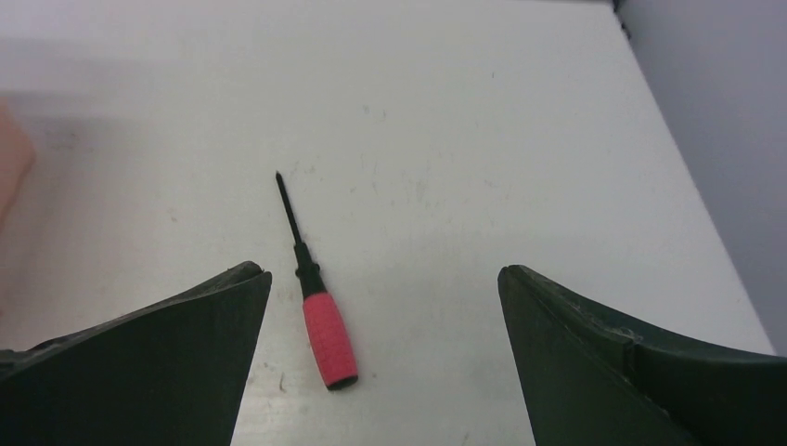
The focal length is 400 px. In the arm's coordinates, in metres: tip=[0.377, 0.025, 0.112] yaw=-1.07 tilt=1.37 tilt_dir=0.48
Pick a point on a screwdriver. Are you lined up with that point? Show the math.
Screwdriver: pixel (328, 338)
Spot straight below the gripper: (370, 339)
Offset right in the picture ≈ -0.024 m
Offset up in the picture ≈ -0.004 m
Picture right, in the arm's axes = (cos(yaw), sin(yaw)) = (cos(-1.07), sin(-1.07)) = (0.480, -0.877)
Picture up, in the arm's axes = (-sin(yaw), cos(yaw)) = (0.877, 0.480)
Move = offset right × picture right + offset up × picture up = -0.024 × (0.480, -0.877) + (-0.004) × (0.877, 0.480) = (-0.015, 0.019) m
New position = tip + move = (0.377, 0.025) + (-0.015, 0.019) = (0.362, 0.044) m
Distance to move = √((-0.015)² + 0.019²) = 0.024 m
Lined up (within 0.02 m)? 0.024 ≥ 0.02, so no
